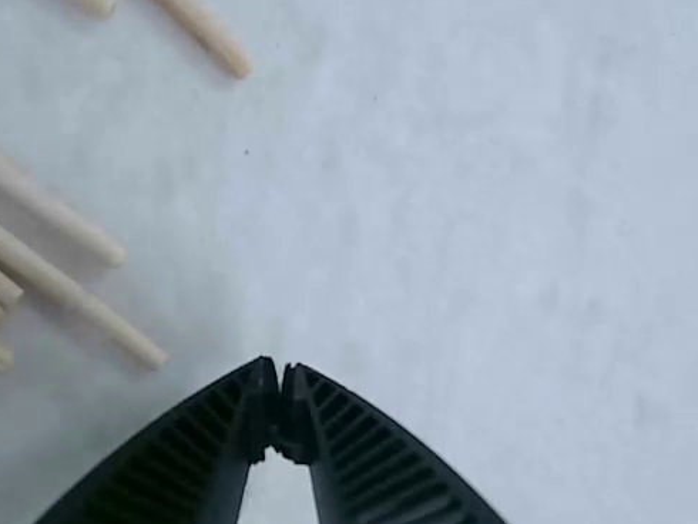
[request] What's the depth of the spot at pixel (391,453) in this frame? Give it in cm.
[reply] 10.3
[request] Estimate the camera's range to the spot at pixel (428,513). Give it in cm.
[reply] 9.0
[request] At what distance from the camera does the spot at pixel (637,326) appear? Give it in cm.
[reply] 20.7
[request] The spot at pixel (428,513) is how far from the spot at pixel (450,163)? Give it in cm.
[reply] 11.1
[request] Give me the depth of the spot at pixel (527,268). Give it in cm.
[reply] 19.0
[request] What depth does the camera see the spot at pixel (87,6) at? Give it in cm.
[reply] 14.3
